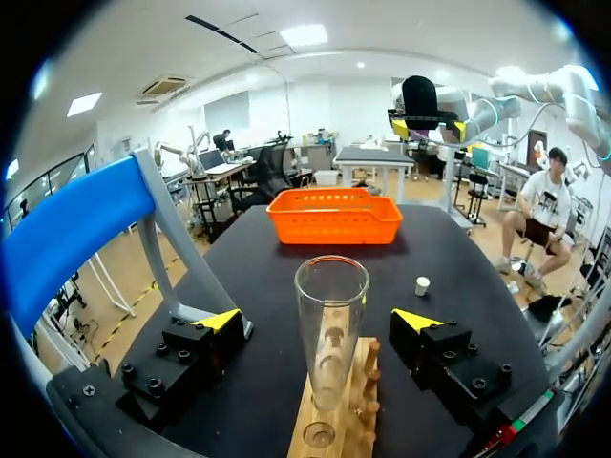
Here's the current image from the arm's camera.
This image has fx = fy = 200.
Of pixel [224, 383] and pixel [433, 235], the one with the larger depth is pixel [433, 235].
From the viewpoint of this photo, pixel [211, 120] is 184.2 in away.
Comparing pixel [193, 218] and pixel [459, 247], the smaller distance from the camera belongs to pixel [459, 247].
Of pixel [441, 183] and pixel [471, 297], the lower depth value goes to pixel [471, 297].
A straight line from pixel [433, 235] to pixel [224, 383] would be 21.0 in long.
